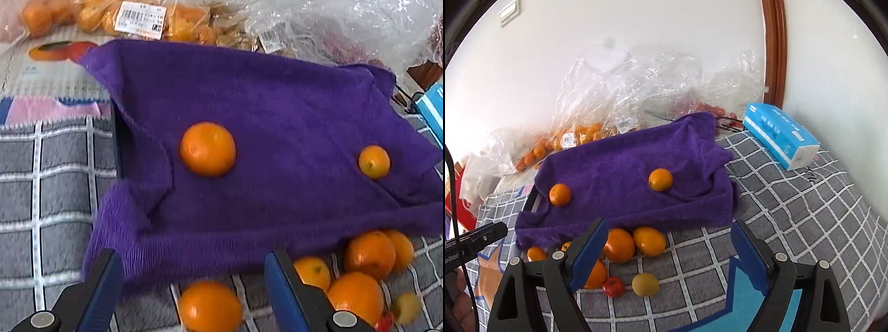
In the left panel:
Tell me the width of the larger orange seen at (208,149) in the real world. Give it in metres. About 0.041 metres, judging by the image.
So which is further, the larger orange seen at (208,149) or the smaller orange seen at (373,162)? The smaller orange is more distant.
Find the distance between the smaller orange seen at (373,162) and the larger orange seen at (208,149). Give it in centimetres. Somewhere around 17.1 centimetres.
